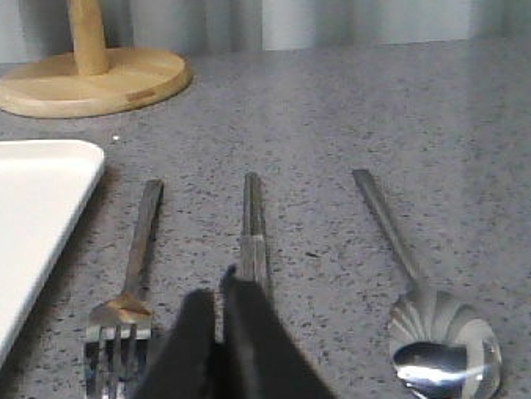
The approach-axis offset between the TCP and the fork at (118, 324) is 5.3 inches.
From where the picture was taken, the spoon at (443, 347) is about 10.3 inches away.
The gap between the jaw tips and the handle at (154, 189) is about 11.8 inches.
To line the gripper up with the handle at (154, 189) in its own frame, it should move 1.4 inches to the left and 4.0 inches down.
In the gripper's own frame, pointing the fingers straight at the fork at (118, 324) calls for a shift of 1.4 inches to the left and 3.5 inches down.
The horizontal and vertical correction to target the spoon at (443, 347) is 2.9 inches to the right and 3.5 inches down.
